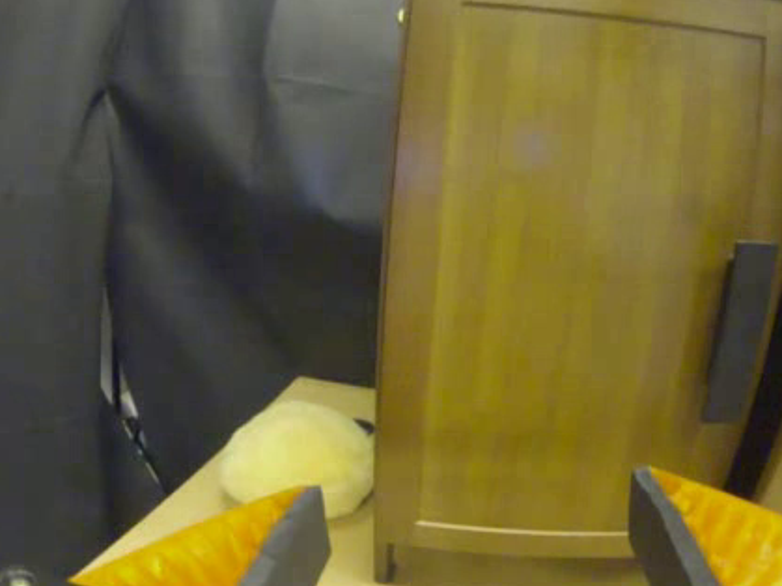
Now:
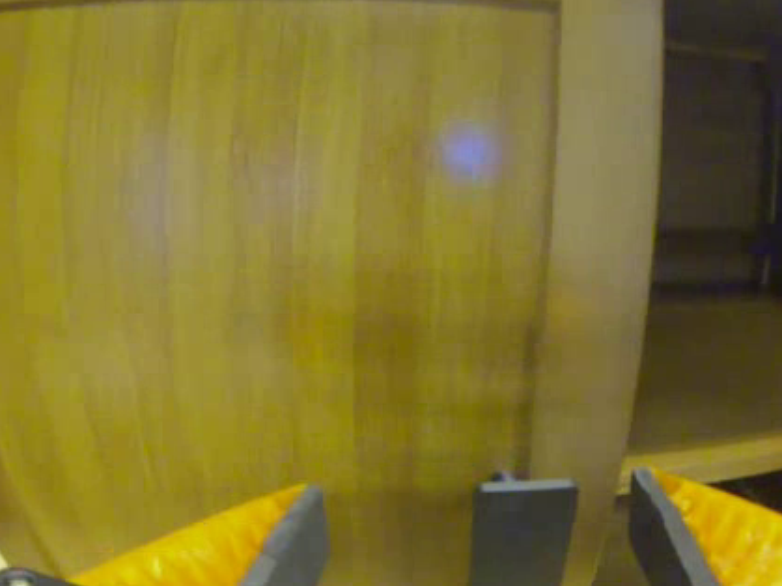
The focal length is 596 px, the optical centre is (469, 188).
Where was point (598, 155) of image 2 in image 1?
[771, 106]
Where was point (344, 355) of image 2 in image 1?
[662, 189]
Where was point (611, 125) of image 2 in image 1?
[777, 94]
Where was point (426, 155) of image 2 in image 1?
[705, 101]
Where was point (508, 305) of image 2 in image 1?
[733, 169]
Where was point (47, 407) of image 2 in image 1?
[485, 224]
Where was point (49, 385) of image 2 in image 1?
[493, 210]
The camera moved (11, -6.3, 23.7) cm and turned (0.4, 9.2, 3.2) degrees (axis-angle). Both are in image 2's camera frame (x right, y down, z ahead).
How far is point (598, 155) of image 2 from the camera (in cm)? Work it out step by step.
Same point in image 1: (771, 106)
Lens distortion: too large to triangulate
Depth by eye ≈ 18.1 cm
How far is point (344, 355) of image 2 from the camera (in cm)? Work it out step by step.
Same point in image 1: (662, 189)
Lens distortion: too large to triangulate
Depth by eye ≈ 18.2 cm
